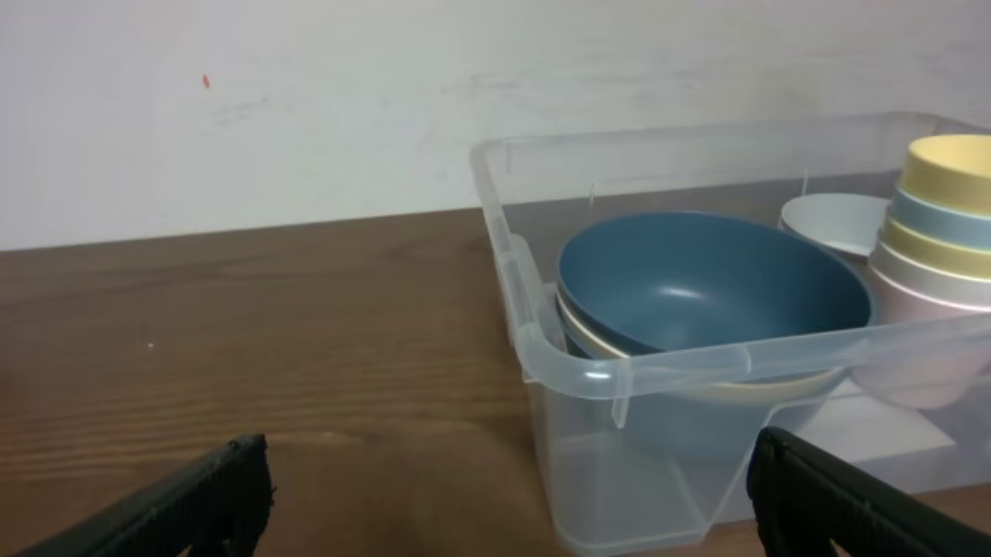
Determine whether the blue bowl at 678,279 is within 500 mm of the end-effector fingertips. Write 1 for yes and 0 for no.
1
